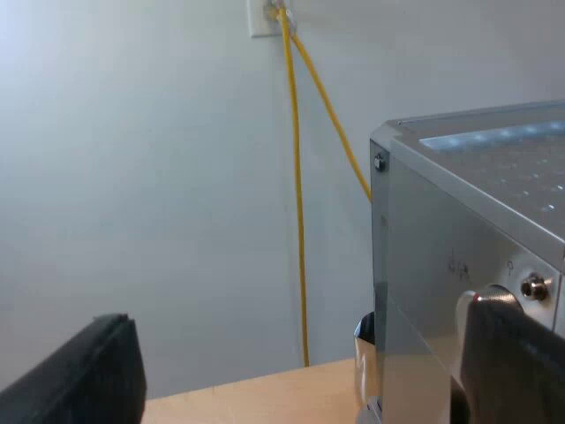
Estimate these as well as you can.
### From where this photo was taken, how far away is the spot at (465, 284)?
26.3cm

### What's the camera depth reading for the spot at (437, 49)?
103.3cm

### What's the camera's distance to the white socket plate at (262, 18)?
95.4cm

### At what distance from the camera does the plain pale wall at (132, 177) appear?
101.4cm

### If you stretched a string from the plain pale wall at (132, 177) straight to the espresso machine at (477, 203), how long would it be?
86.2cm

